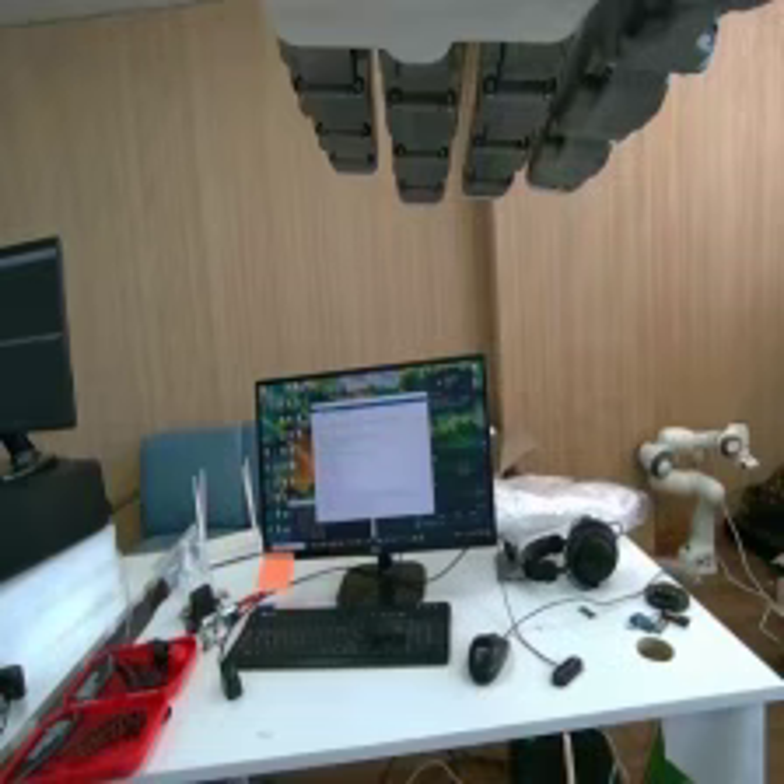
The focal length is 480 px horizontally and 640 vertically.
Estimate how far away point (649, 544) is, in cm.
278.0
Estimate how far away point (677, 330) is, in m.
2.743
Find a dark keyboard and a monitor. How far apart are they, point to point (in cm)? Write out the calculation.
Dark keyboard: at (334, 638), depth ≈ 96.3 cm
Monitor: at (383, 463), depth ≈ 110.6 cm
Difference in the image plane ≈ 26.7 cm
Depth difference = 110.6 - 96.3 = 14.3 cm
Total distance = √(difference in the image plane² + depth difference²) = √(26.7² + 14.3²) = 30.3 cm
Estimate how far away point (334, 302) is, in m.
2.850
